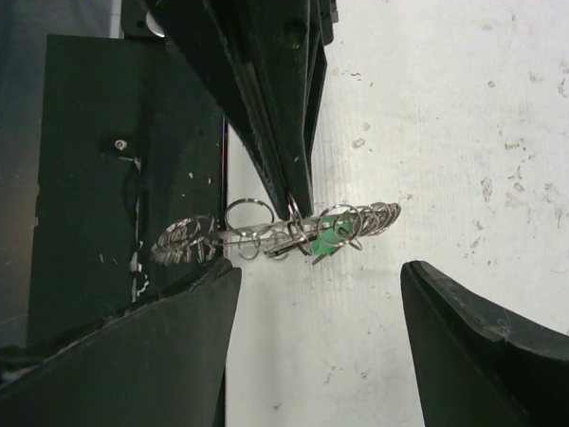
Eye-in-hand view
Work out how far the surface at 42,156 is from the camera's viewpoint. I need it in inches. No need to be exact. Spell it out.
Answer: thirteen inches
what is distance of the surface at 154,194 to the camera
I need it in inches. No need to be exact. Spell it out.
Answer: thirteen inches
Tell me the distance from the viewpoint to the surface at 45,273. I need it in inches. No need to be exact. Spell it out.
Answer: twelve inches
